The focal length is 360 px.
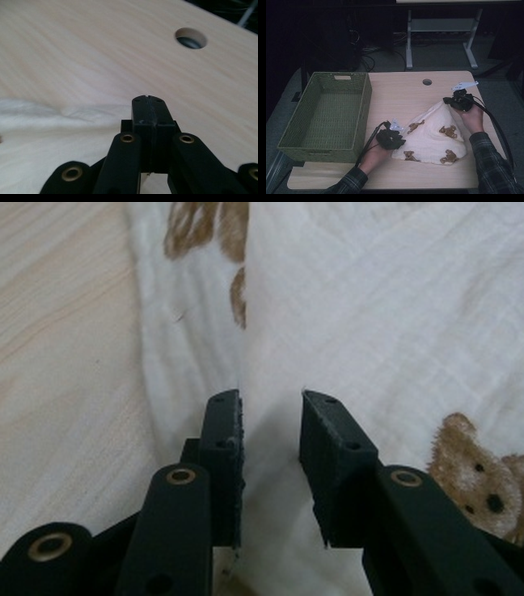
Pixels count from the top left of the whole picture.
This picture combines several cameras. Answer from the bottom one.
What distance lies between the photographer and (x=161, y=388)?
117mm

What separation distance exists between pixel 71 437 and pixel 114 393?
0.019m

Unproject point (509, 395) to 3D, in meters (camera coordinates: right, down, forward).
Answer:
(0.086, -0.001, 0.129)

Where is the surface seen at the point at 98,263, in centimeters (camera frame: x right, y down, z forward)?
(-6.3, -5.2, 13.3)

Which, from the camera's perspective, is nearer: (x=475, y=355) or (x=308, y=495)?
(x=308, y=495)

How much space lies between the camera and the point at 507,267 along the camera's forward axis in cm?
15.2

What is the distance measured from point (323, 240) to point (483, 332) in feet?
0.234

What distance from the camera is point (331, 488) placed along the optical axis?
0.250 feet

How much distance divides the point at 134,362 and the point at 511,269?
15.5 centimetres

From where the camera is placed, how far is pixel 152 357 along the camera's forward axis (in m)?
0.120

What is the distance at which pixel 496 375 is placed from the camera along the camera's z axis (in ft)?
0.431

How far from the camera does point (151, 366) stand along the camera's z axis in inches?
4.69

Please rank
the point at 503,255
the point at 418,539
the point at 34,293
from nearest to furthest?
the point at 418,539 → the point at 34,293 → the point at 503,255

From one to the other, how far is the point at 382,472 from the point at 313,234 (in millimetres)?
112

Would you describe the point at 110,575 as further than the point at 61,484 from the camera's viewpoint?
No

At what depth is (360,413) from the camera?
0.395ft

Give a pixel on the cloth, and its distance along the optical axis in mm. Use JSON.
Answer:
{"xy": [385, 307], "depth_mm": 138}

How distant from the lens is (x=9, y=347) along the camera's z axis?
0.116m
